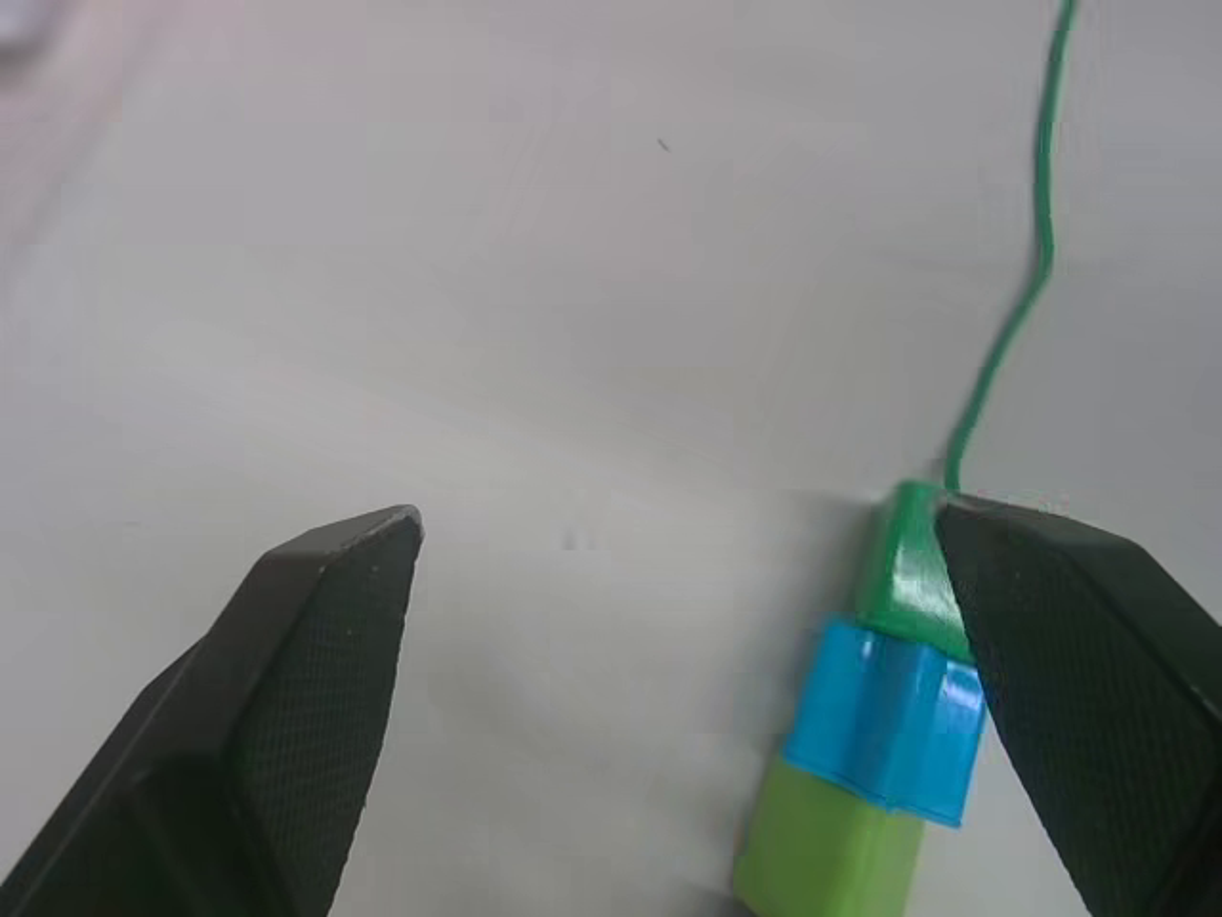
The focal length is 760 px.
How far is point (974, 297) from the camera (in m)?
0.181
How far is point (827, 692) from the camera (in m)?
0.139
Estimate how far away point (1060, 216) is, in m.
0.183
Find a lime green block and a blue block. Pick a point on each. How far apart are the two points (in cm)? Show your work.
Lime green block: pixel (825, 854), depth ~ 12.8 cm
Blue block: pixel (888, 725), depth ~ 12.8 cm
Gap across the image ~ 2.5 cm
Depth gap = 12.8 - 12.8 = 0.0 cm
Total distance = sqrt(gap across the image**2 + depth gap**2) = sqrt(2.5**2 + 0.0**2) = 2.5 cm
